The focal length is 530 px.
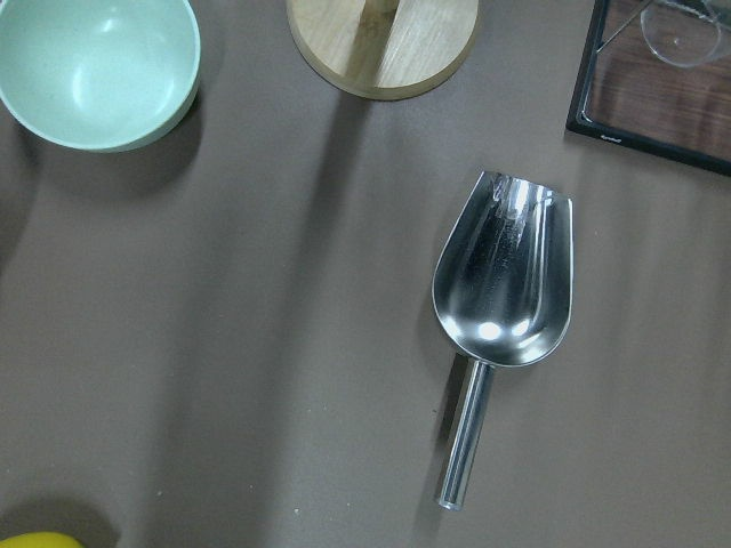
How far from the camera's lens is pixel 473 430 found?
1.110 feet

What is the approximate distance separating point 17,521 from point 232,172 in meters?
0.287

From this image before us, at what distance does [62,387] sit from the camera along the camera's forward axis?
0.374 metres

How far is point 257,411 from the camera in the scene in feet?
1.244

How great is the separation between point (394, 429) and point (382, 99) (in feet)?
0.811

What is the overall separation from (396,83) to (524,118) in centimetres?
10.3

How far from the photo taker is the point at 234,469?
1.230 feet

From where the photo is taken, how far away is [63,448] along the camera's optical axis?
0.370m

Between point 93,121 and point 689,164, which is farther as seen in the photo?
point 689,164

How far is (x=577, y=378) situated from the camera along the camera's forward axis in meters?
0.393

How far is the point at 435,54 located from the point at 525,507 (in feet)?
1.121

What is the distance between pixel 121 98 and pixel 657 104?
1.331 feet

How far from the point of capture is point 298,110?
40.0cm

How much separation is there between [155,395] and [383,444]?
6.55 inches

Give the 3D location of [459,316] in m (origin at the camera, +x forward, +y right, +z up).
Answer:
(0.358, 0.063, -0.030)

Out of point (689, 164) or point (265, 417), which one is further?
point (689, 164)

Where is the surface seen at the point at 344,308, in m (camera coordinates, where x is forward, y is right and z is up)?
(0.389, -0.017, -0.027)

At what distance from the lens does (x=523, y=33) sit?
1.362ft

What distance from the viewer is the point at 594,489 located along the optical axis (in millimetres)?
387

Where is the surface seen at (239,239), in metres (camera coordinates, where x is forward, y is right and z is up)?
(0.389, -0.094, 0.024)

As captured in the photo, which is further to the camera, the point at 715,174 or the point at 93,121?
the point at 715,174
